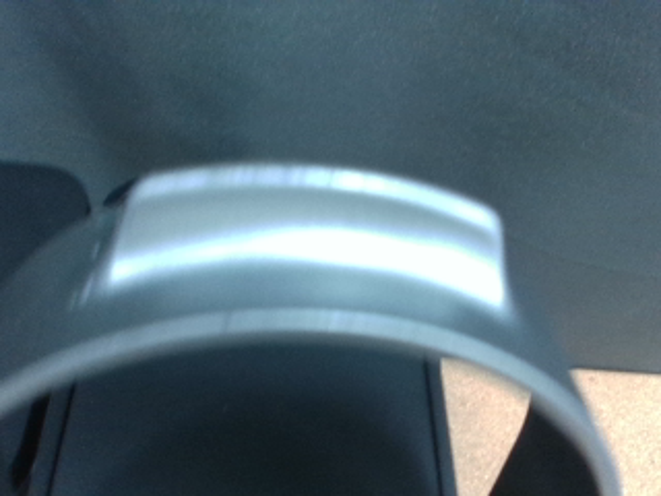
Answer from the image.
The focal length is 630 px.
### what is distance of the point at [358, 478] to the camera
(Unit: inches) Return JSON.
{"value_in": 7.3}

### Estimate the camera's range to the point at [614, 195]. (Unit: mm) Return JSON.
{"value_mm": 357}

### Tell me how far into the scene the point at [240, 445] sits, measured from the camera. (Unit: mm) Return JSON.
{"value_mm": 185}

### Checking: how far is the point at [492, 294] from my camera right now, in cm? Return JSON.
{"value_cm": 8.7}

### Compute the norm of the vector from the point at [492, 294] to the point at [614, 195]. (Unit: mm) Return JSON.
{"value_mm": 303}

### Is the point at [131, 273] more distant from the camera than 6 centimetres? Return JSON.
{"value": true}

